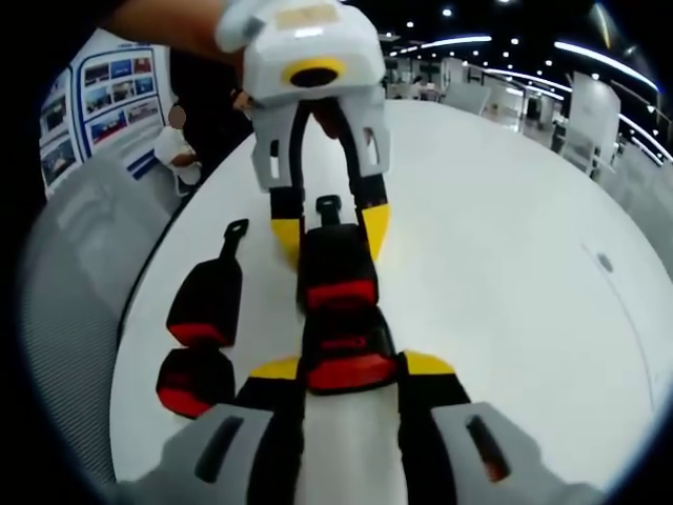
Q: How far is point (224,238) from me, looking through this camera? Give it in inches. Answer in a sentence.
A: Looking through the camera, point (224,238) is about 8.5 inches away.
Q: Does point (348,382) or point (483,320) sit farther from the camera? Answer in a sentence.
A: Of point (348,382) and point (483,320), the one with the larger depth is point (483,320).
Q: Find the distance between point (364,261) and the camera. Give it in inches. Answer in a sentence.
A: From the viewpoint of this photo, point (364,261) is 5.7 inches away.
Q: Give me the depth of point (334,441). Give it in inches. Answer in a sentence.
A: Point (334,441) is at a depth of 3.6 inches.
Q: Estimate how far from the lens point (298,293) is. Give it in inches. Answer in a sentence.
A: Relative to the camera, point (298,293) sits at a depth of 6.1 inches.
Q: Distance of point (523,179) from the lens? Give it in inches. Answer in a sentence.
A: Judging by eye, point (523,179) is 11.9 inches from the camera.
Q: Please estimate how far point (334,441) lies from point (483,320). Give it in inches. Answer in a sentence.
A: Point (334,441) and point (483,320) are 5.0 inches apart.
